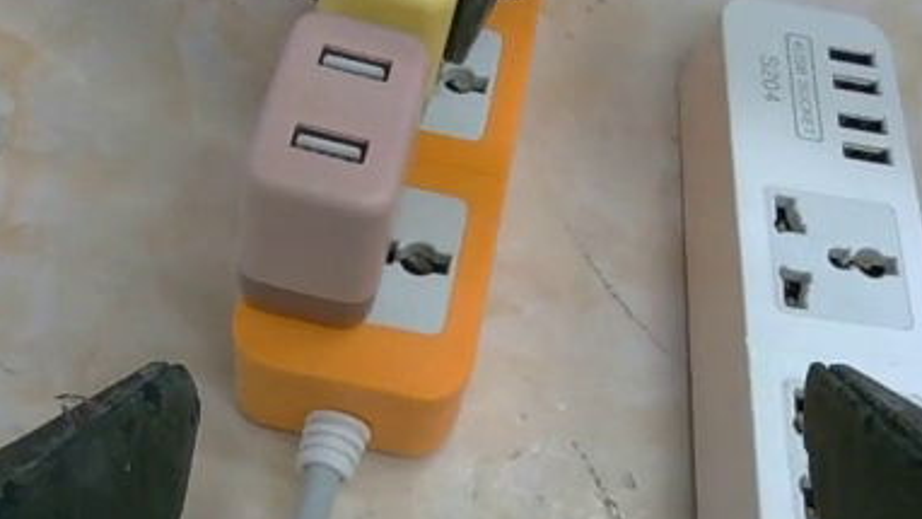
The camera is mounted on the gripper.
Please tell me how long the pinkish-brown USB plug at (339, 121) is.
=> 6cm
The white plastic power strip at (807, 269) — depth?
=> 24cm
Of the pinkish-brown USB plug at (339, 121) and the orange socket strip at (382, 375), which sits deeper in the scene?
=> the orange socket strip
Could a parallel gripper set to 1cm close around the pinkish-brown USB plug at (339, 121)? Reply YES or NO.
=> NO
